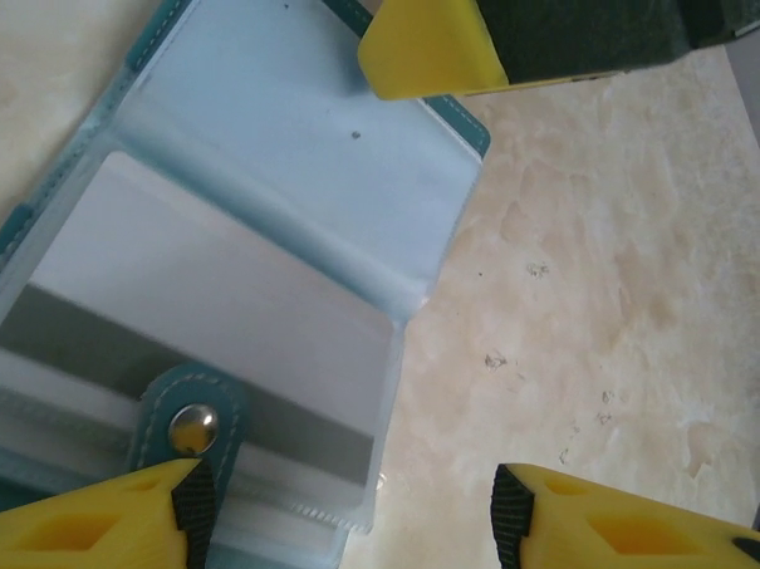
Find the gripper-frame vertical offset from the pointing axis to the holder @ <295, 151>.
up 5.1 centimeters
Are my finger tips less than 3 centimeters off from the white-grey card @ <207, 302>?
no
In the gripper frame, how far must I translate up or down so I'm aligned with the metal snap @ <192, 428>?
up 0.9 centimeters
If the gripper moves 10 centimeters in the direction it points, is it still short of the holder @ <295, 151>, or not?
no
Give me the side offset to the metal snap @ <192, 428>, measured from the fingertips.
left 3.1 centimeters
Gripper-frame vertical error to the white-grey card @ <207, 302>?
up 2.6 centimeters
